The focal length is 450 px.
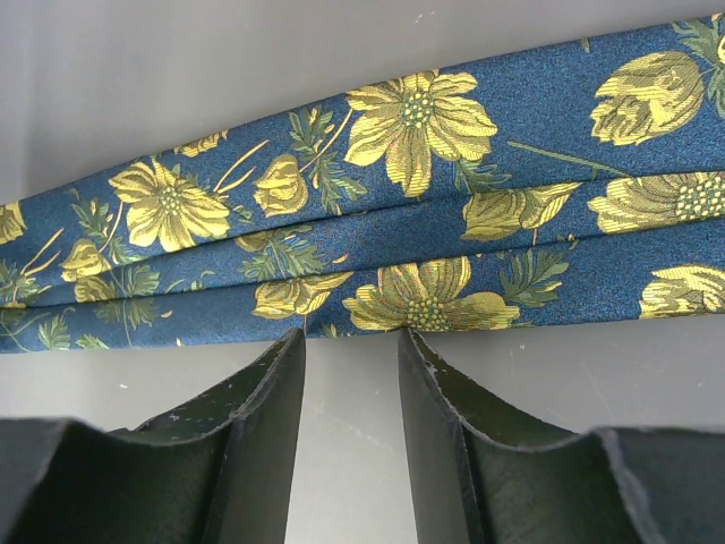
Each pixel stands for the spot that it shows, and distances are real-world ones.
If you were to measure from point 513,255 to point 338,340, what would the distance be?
0.068m

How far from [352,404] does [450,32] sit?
0.416ft

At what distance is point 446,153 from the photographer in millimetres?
124

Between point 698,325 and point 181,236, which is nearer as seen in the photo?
point 698,325

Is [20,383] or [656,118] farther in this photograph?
[20,383]

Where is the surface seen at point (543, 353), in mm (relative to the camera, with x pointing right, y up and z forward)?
(57, -24, 139)

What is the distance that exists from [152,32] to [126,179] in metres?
0.053

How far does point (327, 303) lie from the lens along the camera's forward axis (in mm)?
149

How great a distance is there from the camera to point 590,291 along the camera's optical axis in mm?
123

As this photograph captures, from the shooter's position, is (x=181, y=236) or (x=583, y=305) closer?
(x=583, y=305)

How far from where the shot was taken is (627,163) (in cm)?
11.0

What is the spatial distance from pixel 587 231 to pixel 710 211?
29mm

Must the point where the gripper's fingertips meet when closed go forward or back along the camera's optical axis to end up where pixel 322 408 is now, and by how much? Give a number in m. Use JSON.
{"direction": "forward", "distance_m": 0.021}

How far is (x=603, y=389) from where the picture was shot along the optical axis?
13.5 centimetres

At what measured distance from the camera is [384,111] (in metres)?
0.127

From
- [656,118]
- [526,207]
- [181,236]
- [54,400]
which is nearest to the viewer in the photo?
[656,118]

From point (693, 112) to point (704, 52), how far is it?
0.044 ft

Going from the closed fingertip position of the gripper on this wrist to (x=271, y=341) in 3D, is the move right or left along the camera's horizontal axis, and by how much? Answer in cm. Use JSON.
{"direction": "left", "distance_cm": 3.1}

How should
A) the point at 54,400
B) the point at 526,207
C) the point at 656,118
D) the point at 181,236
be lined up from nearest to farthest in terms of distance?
1. the point at 656,118
2. the point at 526,207
3. the point at 181,236
4. the point at 54,400

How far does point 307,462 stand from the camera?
0.178m

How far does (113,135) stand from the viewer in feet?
0.562

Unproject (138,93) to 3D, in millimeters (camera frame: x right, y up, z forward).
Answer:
(-83, 68, 163)

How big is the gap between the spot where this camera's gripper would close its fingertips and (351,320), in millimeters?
6

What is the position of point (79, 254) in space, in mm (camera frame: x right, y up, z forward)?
(-107, 8, 166)

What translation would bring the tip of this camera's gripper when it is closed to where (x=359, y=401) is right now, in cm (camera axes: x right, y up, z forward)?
(0.3, -2.6, 1.5)

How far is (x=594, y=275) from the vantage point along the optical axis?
122mm
